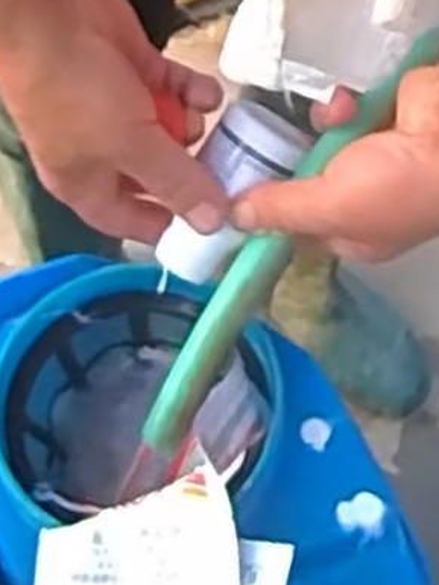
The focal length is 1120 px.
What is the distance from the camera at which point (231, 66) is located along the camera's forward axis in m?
0.284

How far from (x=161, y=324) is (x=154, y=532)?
0.411ft

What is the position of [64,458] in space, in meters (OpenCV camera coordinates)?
(-0.074, 0.079, 0.564)

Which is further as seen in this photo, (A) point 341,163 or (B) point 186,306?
(B) point 186,306

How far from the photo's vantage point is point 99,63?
1.405 ft

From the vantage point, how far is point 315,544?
504mm

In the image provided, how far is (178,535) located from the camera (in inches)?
17.95

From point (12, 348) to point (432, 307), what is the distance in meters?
0.592

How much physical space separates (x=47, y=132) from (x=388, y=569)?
24.1 cm

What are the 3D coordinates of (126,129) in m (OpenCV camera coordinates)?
(-0.037, -0.064, 0.440)

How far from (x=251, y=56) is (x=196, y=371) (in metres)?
0.241

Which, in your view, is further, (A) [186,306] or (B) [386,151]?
(A) [186,306]

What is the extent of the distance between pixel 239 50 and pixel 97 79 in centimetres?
15.9

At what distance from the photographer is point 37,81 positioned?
0.423 m

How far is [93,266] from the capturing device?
54.1cm

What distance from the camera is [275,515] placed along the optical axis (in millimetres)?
502

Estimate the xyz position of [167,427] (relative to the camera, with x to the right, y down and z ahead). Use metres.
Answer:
(-0.022, 0.058, 0.507)

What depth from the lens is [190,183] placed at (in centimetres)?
46.2

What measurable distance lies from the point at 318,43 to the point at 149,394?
330 mm

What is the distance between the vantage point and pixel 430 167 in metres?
0.405
